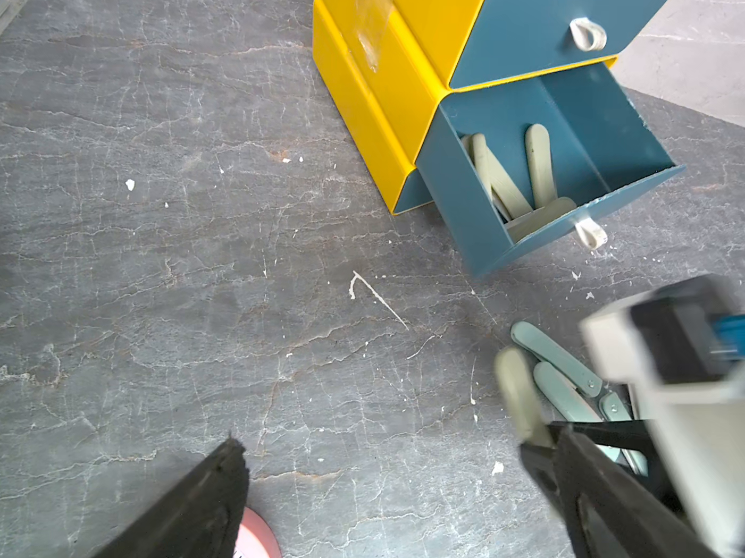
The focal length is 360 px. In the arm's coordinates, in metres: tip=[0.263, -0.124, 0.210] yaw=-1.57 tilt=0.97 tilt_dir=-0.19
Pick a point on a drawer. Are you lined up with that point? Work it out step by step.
Drawer: at (609, 158)
Going straight down, the gripper lands at: (331, 458)
Offset right in the image ≈ 0.221 m
Offset up in the image ≈ 0.230 m
Image right, in the arm's axes = (cos(yaw), sin(yaw)) = (cos(-1.57), sin(-1.57)) = (0.001, -1.000)
Image up, in the arm's axes = (-sin(yaw), cos(yaw)) = (1.000, 0.001)
Move = offset right × image right + offset up × image up = 0.221 × (0.001, -1.000) + 0.230 × (1.000, 0.001) = (0.230, -0.221) m
Target = tip + move = (0.263, -0.124) + (0.230, -0.221) = (0.493, -0.345) m
Length of the move = √(0.230² + (-0.221)²) = 0.319 m
Lined up (within 0.02 m)? 0.319 ≥ 0.02, so no
